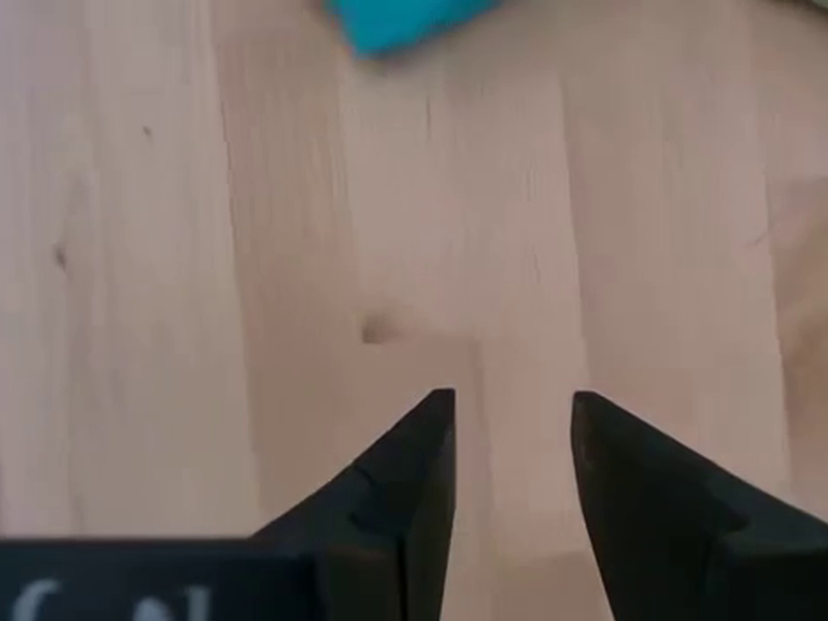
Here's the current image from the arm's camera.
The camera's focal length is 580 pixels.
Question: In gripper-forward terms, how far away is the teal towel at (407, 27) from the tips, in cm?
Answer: 15.3 cm.

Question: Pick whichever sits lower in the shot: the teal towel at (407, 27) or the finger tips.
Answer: The finger tips.

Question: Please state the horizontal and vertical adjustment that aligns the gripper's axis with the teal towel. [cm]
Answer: Left 3.6 cm, then up 8.3 cm.

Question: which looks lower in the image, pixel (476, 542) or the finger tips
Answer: Pixel (476, 542).

